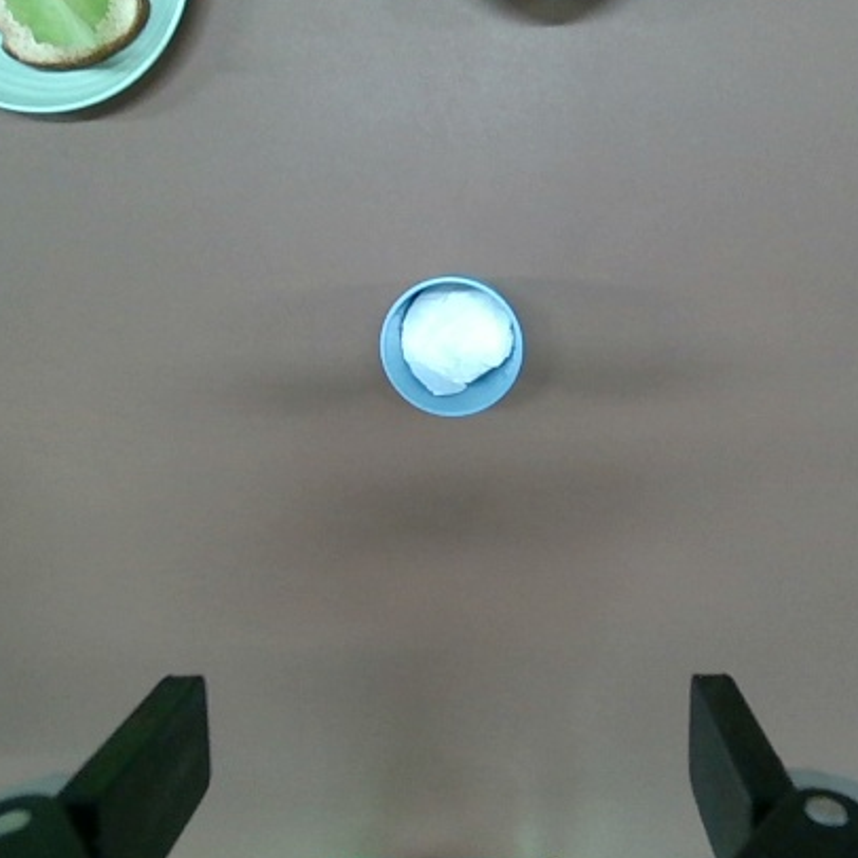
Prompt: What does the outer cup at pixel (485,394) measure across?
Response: 0.084 m

